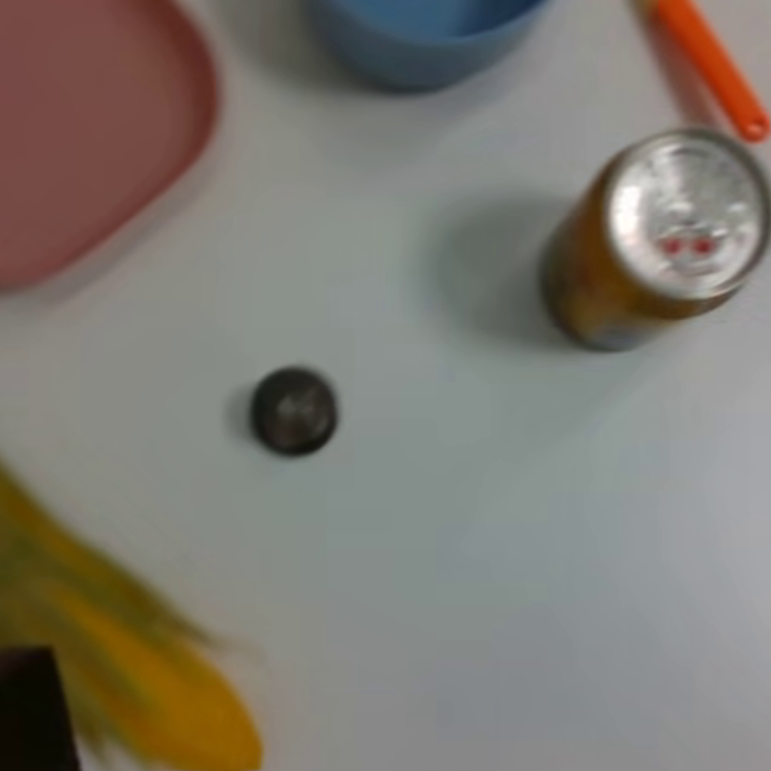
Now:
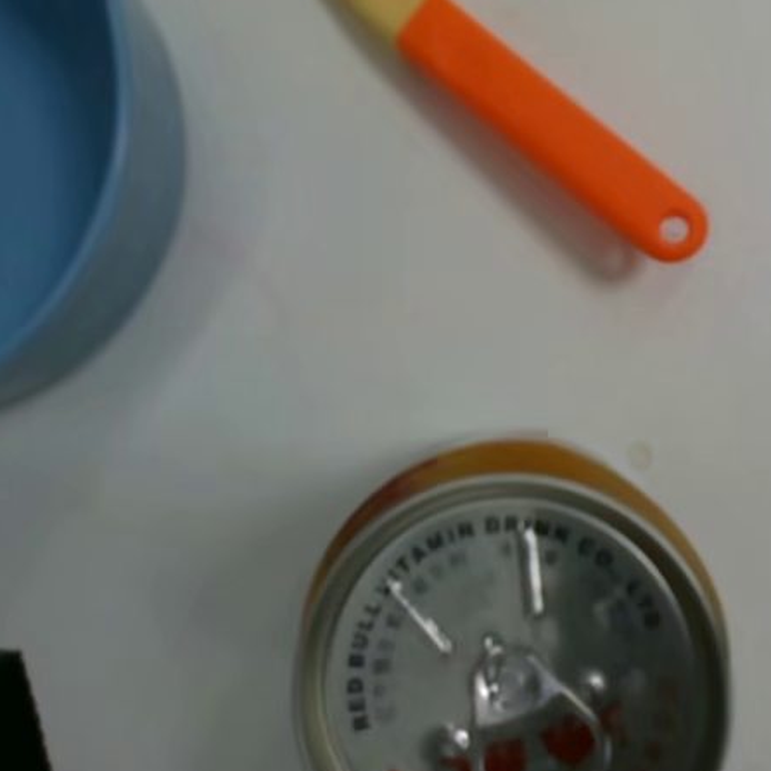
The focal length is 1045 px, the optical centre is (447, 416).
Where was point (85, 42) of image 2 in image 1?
out of view
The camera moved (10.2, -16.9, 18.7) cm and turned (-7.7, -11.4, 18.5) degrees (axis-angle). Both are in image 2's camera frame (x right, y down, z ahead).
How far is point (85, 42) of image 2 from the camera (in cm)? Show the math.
Match in image 1: out of view, so can't triangulate
Depth by eye ~ 19.6 cm
